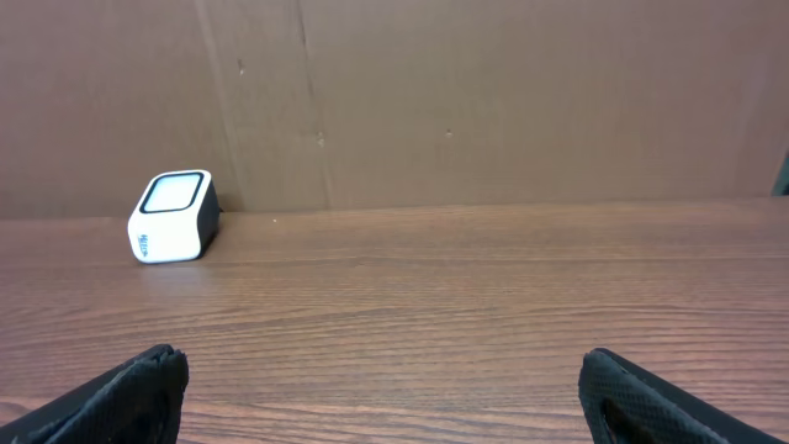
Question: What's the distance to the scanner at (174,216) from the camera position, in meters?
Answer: 0.509 m

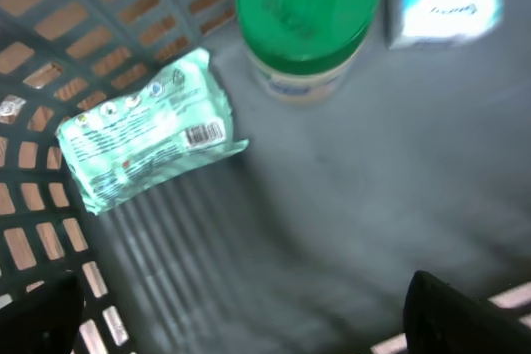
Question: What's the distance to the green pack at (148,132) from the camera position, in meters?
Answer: 0.223 m

